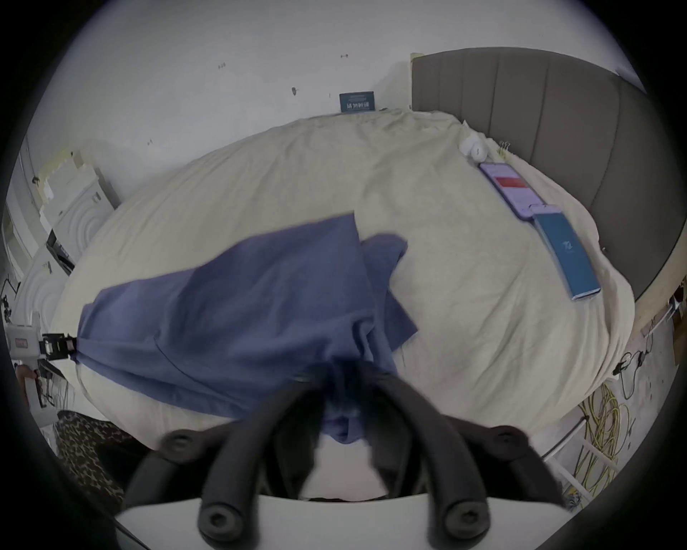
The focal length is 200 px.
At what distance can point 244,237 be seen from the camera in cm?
24.6

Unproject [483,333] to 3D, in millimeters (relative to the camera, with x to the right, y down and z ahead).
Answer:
(116, 49, 139)

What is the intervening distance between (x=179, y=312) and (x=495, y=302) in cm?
31.3

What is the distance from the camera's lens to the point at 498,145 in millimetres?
303

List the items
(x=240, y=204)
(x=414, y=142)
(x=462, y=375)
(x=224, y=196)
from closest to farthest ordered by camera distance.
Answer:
(x=462, y=375), (x=240, y=204), (x=224, y=196), (x=414, y=142)

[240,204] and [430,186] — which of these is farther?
[240,204]

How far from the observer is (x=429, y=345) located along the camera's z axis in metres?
0.145

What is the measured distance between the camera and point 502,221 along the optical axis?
0.210 m

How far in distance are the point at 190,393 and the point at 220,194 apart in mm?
360

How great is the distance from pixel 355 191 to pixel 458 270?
0.572ft

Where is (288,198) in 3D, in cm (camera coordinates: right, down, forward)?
(-8.3, -11.5, 28.4)

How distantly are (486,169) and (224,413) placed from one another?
502 millimetres

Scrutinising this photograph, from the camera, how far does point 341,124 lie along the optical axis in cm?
55.5

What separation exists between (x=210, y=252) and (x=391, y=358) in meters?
0.257

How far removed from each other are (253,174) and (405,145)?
324 millimetres

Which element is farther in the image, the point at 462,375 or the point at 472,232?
the point at 472,232

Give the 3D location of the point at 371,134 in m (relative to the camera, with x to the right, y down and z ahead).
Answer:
(0.068, -0.352, 0.426)

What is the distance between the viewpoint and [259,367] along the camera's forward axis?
0.461ft

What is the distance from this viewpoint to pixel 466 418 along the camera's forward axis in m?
0.108

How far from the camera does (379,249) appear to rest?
0.613 feet

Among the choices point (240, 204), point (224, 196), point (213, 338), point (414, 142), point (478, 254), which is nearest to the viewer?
point (213, 338)

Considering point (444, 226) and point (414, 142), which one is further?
point (414, 142)

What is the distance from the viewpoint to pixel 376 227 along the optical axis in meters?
0.223
